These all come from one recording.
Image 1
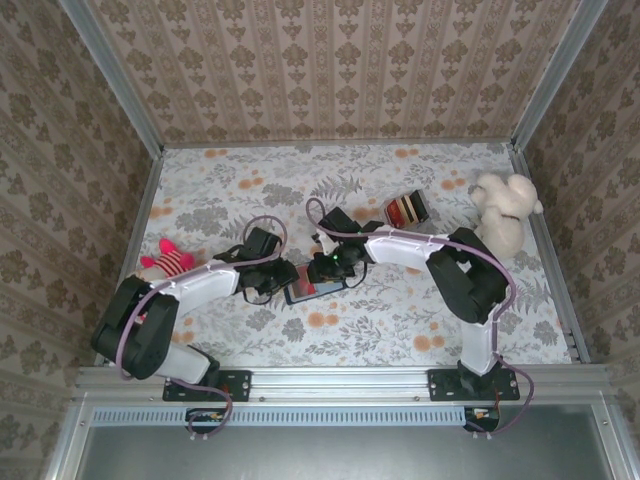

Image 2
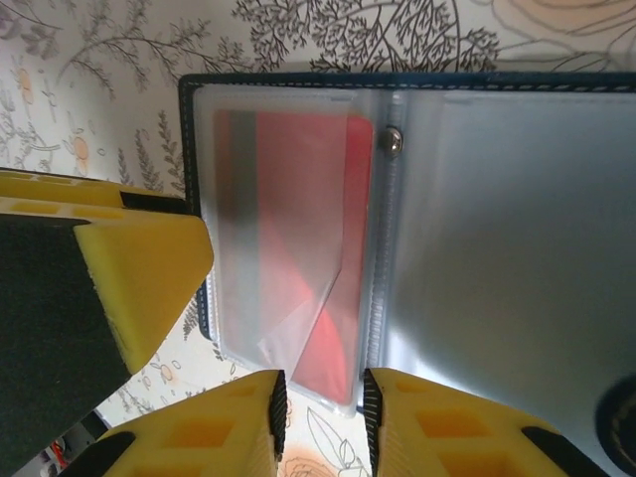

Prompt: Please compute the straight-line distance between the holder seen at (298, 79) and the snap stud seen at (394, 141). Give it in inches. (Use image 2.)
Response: That's roughly 1.4 in.

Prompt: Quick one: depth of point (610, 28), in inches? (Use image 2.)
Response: Looks like 2.8 in.

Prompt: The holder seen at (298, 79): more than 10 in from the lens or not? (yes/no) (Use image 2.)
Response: No.

